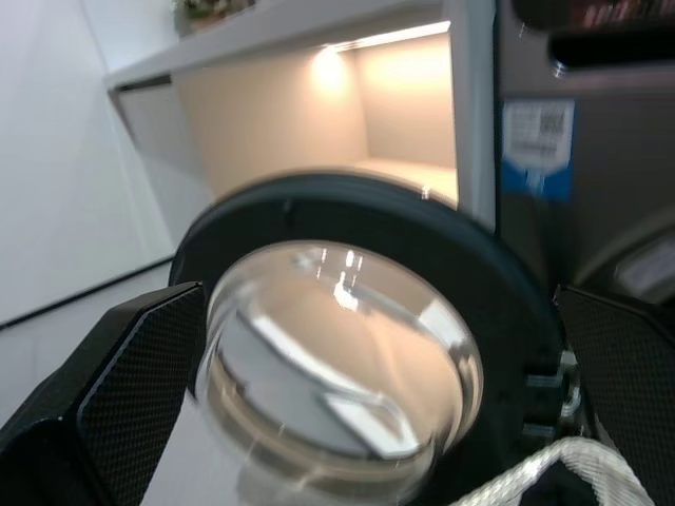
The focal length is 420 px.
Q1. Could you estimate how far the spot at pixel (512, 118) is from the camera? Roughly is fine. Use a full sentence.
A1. Relative to the camera, the spot at pixel (512, 118) sits at a depth of 33 cm.

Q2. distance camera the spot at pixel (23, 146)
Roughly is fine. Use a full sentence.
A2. The spot at pixel (23, 146) is at a depth of 139 cm.

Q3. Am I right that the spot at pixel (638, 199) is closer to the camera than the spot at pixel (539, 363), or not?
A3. yes

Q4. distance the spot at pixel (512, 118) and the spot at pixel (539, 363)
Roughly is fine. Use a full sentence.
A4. The spot at pixel (539, 363) lies at a distance from the spot at pixel (512, 118) of about 21 cm.

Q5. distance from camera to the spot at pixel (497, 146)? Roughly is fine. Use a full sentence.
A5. The estimated depth of the spot at pixel (497, 146) from the camera is 35 cm.

